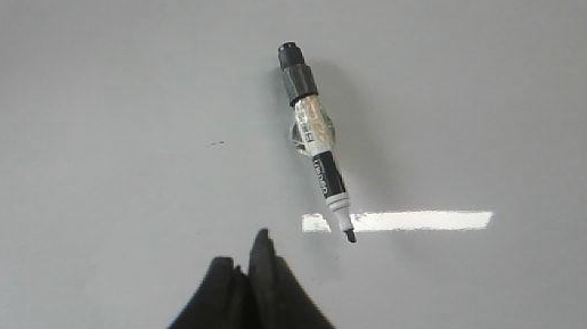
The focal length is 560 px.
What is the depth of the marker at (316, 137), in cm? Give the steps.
True size ≈ 12.9 cm
Endpoints: (290, 42), (344, 233)
Size in the image = √((344 - 290)² + (233 - 42)²) = 198 px
Distance from the camera = focal length × true size / size in the image = 560 × 12.9 / 198 = 36.5 cm
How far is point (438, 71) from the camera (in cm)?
38.5
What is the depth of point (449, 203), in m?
0.37
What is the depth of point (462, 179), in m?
0.37
